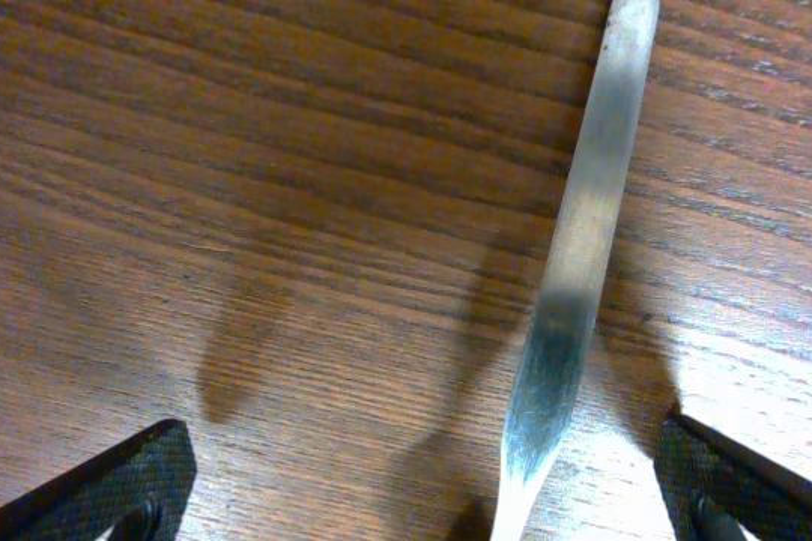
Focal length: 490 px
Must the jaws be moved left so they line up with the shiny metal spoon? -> No
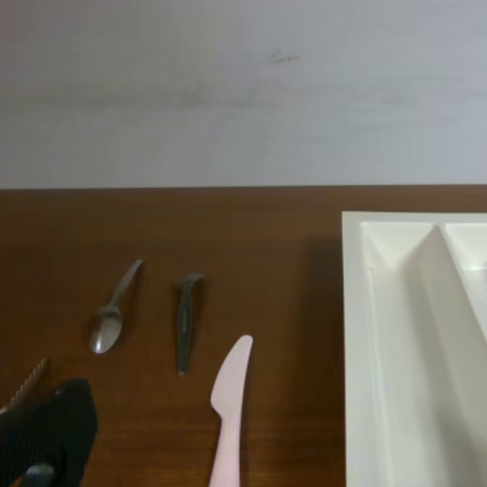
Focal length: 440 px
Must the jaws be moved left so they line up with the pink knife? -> Yes
